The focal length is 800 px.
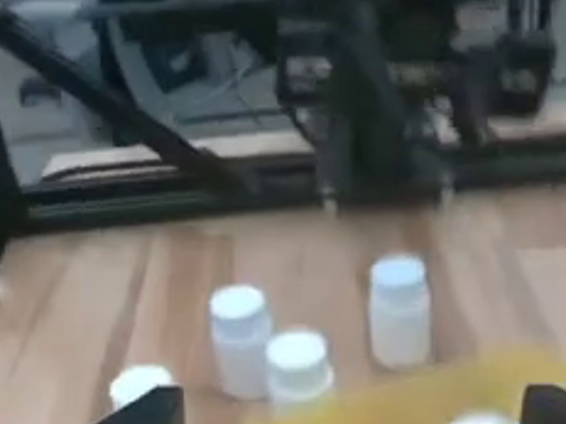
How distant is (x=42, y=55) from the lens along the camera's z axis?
27.59 inches

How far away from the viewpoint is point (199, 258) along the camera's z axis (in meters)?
0.70

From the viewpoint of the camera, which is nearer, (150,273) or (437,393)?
(437,393)

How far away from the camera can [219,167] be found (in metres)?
0.76

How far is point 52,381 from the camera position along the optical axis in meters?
0.57

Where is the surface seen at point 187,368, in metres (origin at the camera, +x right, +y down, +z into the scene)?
(-0.070, 0.114, 0.570)

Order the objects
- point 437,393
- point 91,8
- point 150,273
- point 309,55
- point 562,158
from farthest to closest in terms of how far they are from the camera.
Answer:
point 91,8 > point 562,158 > point 150,273 > point 309,55 > point 437,393

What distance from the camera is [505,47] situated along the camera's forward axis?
525mm

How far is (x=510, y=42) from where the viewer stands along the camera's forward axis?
525mm

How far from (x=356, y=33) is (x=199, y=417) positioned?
0.889ft

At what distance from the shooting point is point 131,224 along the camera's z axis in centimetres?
77.3

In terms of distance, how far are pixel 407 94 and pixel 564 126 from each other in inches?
13.76

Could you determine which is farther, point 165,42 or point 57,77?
point 165,42

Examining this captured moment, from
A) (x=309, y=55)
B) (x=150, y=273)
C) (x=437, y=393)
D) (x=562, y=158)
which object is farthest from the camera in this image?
(x=562, y=158)

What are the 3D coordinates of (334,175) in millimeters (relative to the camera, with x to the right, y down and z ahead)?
(47, -32, 738)

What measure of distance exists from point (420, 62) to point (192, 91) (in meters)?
0.87

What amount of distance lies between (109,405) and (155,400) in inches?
18.62

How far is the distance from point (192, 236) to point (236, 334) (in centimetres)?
24.8

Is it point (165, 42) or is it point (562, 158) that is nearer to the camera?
point (562, 158)

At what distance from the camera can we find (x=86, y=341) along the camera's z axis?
612mm

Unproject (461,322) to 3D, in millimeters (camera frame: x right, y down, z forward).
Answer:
(131, 82, 581)

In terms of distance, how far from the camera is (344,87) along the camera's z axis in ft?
1.75

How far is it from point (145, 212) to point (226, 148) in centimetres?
15.0
